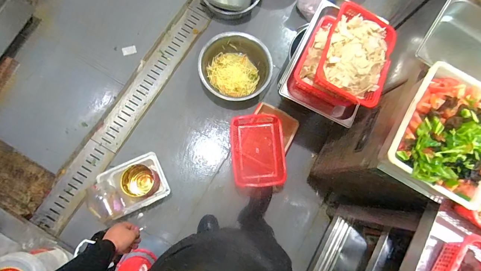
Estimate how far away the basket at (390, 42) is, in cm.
95.6
